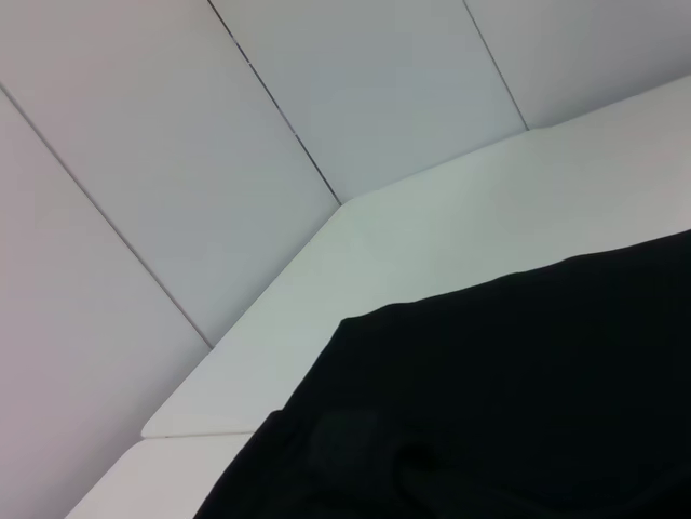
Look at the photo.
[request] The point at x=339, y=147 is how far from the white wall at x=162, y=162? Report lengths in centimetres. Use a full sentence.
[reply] As the crow flies, the white wall at x=162, y=162 to the point at x=339, y=147 is 30.6 centimeters.
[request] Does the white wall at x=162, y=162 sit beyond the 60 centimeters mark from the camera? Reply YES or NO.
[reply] YES.
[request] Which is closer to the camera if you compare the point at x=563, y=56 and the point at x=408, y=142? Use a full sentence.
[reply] Looking at the point at x=563, y=56 and the point at x=408, y=142, what sits nearer the lens is the point at x=563, y=56.
